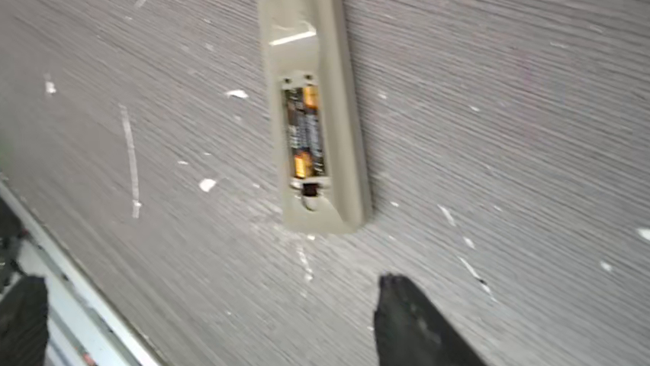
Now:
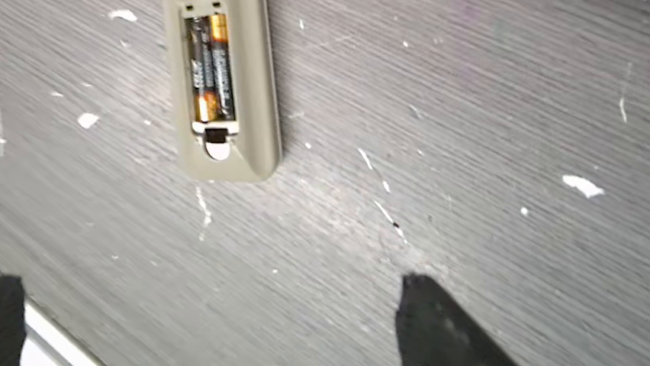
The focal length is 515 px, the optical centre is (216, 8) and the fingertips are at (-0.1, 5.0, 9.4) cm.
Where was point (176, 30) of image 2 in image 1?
[277, 102]
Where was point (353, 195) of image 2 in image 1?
[439, 252]
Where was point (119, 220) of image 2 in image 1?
[231, 276]
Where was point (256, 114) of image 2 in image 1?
[345, 172]
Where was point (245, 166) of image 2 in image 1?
[337, 218]
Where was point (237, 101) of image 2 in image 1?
[328, 160]
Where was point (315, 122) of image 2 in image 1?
[399, 182]
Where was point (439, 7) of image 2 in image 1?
[501, 74]
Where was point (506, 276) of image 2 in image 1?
[599, 338]
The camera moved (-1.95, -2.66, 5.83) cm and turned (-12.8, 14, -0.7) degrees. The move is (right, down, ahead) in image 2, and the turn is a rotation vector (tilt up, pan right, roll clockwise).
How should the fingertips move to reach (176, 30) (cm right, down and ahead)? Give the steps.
Same point in image 1: (277, 102)
Lens distortion: small, but non-square pixels can throw off triangulation
Depth ≈ 24.0 cm
Right of the camera = (x − centre x) × depth / focal length = (176 − 216) × 24.0 / 515 = -1.9 cm
Down from the camera = (y − centre y) × depth / focal length = (30 − 8) × 24.0 / 515 = 1.0 cm
From the fingertips = (right, down, depth) − fingertips = (-1.9, 1.0, 24.0) − (-0.1, 5.0, 9.4) = (-1.8, -4.0, 14.6) cm
If I closed now, would that point be between the fingertips? no
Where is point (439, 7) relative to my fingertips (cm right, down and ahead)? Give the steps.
Same point in image 1: (501, 74)
Lens distortion: small
Without the rotation = (501, 74) rotated by (12.8, -14, 0.7) degrees = (352, -40)
Shift in x = 352 − 439 = -87 px
Pixels from centre = 352 − 216 = 136 px
Depth = (focal length × move right − pixels from centre × move ahead) / shift = (515 × (-1.95) − 136 × 5.83) / (-87) = (-1004.25 − 792.88) / (-87) = -1797.13 / (-87) = 20.7 cm
Right of the camera = (x − centre x) × depth / focal length = (439 − 216) × 20.7 / 515 = 9.0 cm
Down from the camera = (y − centre y) × depth / focal length = (7 − 8) × 20.7 / 515 = 0.0 cm
From the fingertips = (right, down, depth) − fingertips = (9.0, 0.0, 20.7) − (-0.1, 5.0, 9.4) = (9.1, -5.0, 11.3) cm
If I closed now, would that point be between the fingertips? no
